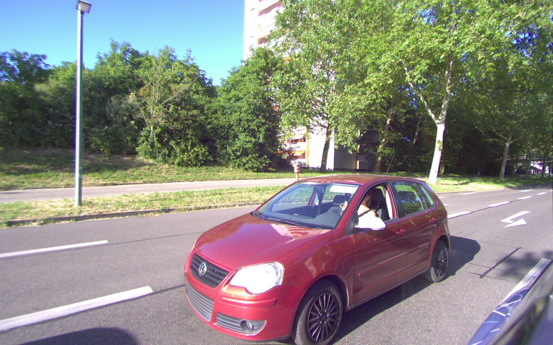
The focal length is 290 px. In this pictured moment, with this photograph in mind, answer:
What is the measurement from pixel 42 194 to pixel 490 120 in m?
41.5

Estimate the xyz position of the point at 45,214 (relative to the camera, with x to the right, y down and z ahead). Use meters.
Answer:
(-6.29, 1.21, 7.91)

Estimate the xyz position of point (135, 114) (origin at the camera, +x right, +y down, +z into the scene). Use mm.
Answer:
(-9454, -3602, 19682)

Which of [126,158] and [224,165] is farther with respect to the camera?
[224,165]

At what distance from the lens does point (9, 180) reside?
13.3 meters

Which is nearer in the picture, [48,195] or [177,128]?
[48,195]

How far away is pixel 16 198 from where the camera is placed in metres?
10.3

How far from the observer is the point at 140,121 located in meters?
20.6

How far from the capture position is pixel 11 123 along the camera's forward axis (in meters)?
17.0

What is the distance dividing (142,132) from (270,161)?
33.4 ft

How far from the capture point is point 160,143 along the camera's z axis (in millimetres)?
19395

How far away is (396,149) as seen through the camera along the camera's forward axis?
3838 cm

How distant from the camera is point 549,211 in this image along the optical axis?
10.8m

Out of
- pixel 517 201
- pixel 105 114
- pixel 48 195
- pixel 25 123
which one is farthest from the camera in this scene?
pixel 105 114

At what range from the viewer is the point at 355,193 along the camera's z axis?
3.04 m

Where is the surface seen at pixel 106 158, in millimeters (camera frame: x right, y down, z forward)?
(-10466, -671, 17984)

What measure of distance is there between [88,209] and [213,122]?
45.9ft

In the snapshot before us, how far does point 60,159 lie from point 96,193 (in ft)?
23.0

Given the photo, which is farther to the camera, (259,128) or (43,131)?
(259,128)

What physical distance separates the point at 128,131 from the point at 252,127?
878 centimetres

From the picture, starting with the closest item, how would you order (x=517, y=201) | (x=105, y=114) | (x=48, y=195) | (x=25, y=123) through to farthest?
1. (x=48, y=195)
2. (x=517, y=201)
3. (x=25, y=123)
4. (x=105, y=114)

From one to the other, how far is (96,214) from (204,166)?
12.0 metres

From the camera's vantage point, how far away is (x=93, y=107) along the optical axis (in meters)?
19.0
